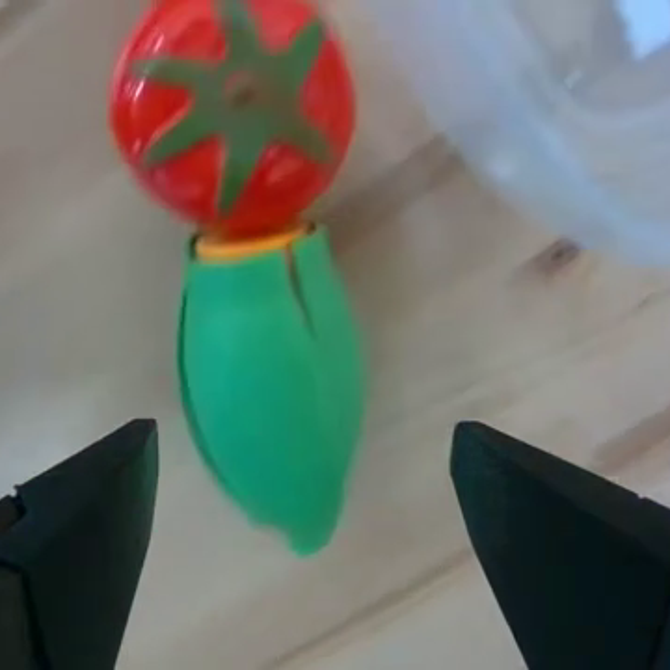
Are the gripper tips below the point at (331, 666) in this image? no
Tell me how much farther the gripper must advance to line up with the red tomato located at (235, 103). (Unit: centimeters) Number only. 2.9
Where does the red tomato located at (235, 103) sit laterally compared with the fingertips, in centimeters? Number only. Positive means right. -1.4
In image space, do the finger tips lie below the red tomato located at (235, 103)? yes
